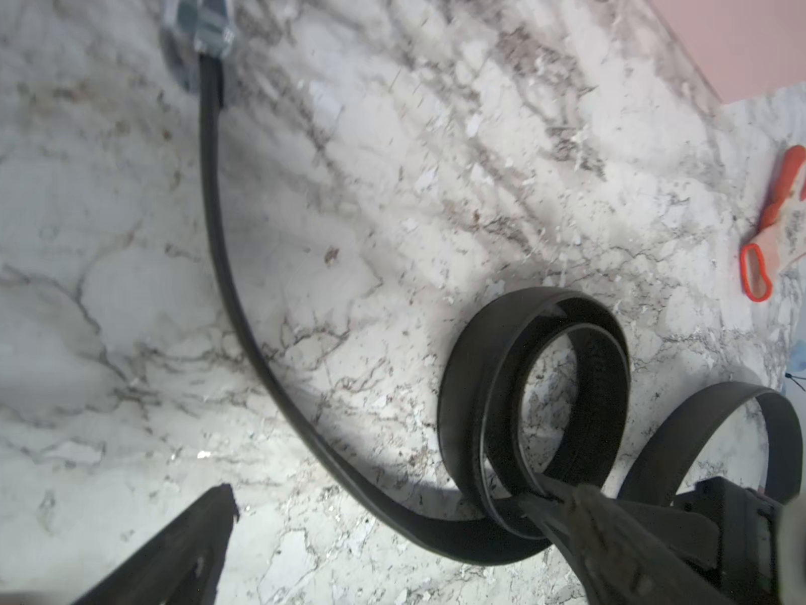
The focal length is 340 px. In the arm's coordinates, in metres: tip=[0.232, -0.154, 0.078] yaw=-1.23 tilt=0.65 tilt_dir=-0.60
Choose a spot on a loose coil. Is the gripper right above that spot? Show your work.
Loose coil: pixel (461, 399)
Spot straight below the gripper: (317, 414)
Gap right in the picture ≈ 0.067 m
Gap up in the picture ≈ 0.001 m
Picture right, in the arm's axes = (cos(yaw), sin(yaw)) = (cos(-1.23), sin(-1.23)) = (0.334, -0.942)
Picture up, in the arm's axes = (-sin(yaw), cos(yaw)) = (0.942, 0.334)
Move = gap right · picture right + gap up · picture up = 0.067 · (0.334, -0.942) + 0.001 · (0.942, 0.334) = (0.023, -0.063) m
Goal = tip + move = (0.232, -0.154) + (0.023, -0.063) = (0.255, -0.217) m
Distance to move = √(0.023² + (-0.063)²) = 0.067 m
Lined up (within 0.02 m)? 0.067 ≥ 0.02, so no
